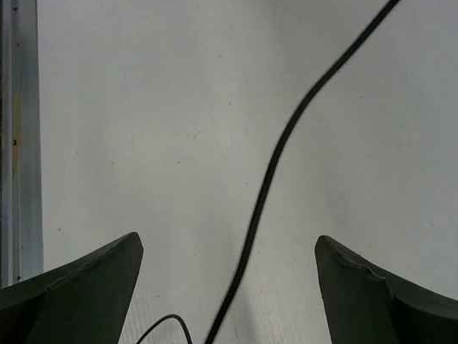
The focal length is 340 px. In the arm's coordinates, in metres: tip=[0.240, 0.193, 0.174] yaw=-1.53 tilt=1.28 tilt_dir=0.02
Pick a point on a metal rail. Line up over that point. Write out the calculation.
Metal rail: pixel (16, 124)
Where the gripper would land: (221, 293)
Gap right in the picture ≈ -0.227 m
Gap up in the picture ≈ 0.174 m
Picture right, in the arm's axes = (cos(yaw), sin(yaw)) = (cos(-1.53), sin(-1.53)) = (0.041, -0.999)
Picture up, in the arm's axes = (-sin(yaw), cos(yaw)) = (0.999, 0.041)
Move = gap right × picture right + gap up × picture up = -0.227 × (0.041, -0.999) + 0.174 × (0.999, 0.041) = (0.165, 0.234) m
Goal = tip + move = (0.240, 0.193) + (0.165, 0.234) = (0.405, 0.427) m
Distance to move = √(0.165² + 0.234²) = 0.286 m
Already lined up (within 0.02 m)? 0.286 ≥ 0.02, so no
